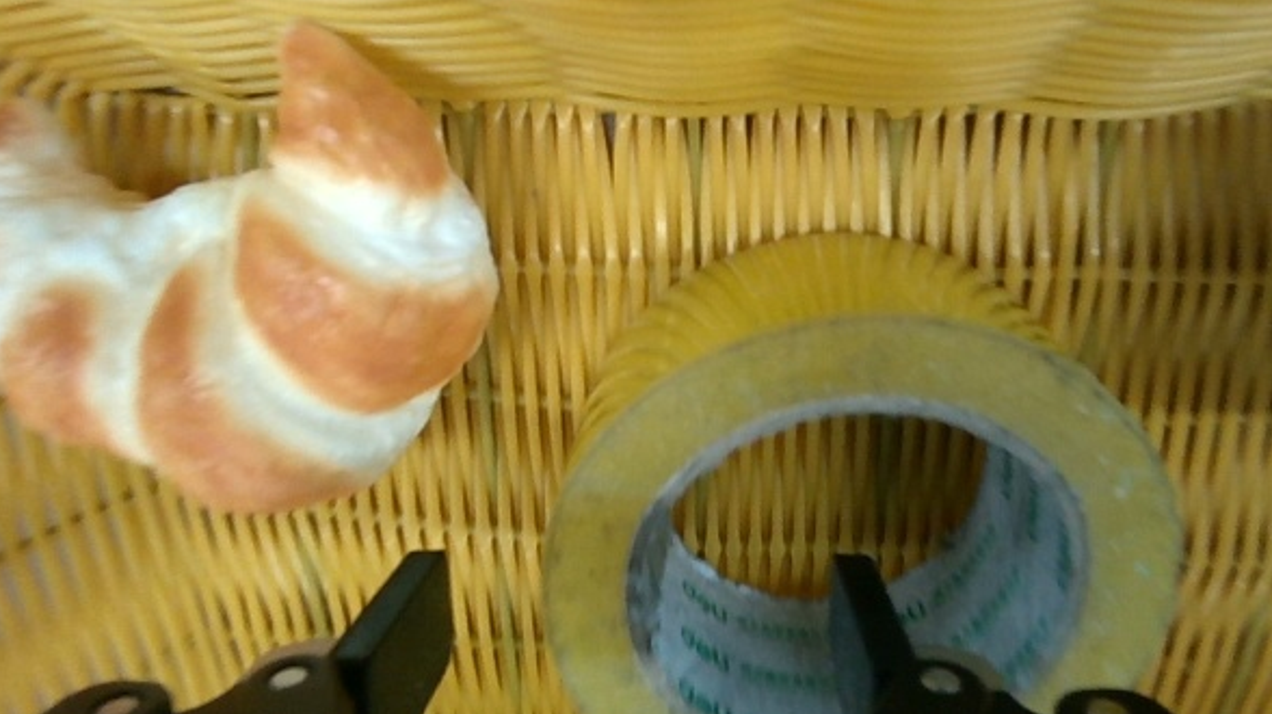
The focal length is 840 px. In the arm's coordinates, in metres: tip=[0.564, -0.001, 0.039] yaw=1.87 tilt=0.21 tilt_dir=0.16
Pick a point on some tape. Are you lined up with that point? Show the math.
Tape: at (699, 676)
Going straight down, the gripper lands at: (637, 618)
Gap right in the image ≈ 0.012 m
Gap up in the image ≈ -0.017 m
Image right, in the arm's axes = (cos(yaw), sin(yaw)) = (cos(1.87), sin(1.87)) = (-0.295, 0.956)
Image up, in the arm's axes = (-sin(yaw), cos(yaw)) = (-0.956, -0.295)
Move = gap right · image right + gap up · image up = 0.012 · (-0.295, 0.956) + (-0.017) · (-0.956, -0.295) = (0.013, 0.016) m
New position = tip + move = (0.564, -0.001) + (0.013, 0.016) = (0.577, 0.015) m
Length of the move = √(0.013² + 0.016²) = 0.021 m
Lined up (within 0.02 m)? 0.021 ≥ 0.02, so no
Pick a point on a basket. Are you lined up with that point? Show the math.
Basket: at (1065, 65)
Going straight down, the gripper lands at: (637, 618)
Gap right in the image ≈ 0.078 m
Gap up in the image ≈ 0.103 m
Image right, in the arm's axes = (cos(yaw), sin(yaw)) = (cos(1.87), sin(1.87)) = (-0.295, 0.956)
Image up, in the arm's axes = (-sin(yaw), cos(yaw)) = (-0.956, -0.295)
Move = gap right · image right + gap up · image up = 0.078 · (-0.295, 0.956) + 0.103 · (-0.956, -0.295) = (-0.121, 0.044) m
New position = tip + move = (0.564, -0.001) + (-0.121, 0.044) = (0.443, 0.043) m
Length of the move = √((-0.121)² + 0.044²) = 0.129 m
Lined up (within 0.02 m)? 0.129 ≥ 0.02, so no
